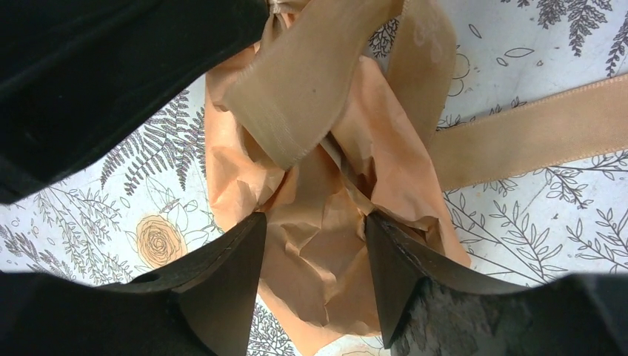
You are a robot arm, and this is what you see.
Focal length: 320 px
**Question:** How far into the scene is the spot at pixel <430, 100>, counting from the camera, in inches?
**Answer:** Looks like 5.2 in.

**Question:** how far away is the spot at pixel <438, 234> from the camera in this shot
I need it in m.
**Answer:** Maybe 0.128 m.

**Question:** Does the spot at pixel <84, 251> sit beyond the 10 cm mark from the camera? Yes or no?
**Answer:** Yes.

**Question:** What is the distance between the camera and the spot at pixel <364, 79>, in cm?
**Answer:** Estimated at 13.3 cm.

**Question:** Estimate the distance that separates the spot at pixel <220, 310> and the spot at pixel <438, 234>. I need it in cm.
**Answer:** approx 8.8 cm

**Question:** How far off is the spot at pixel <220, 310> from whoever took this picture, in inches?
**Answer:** Close to 3.2 in.

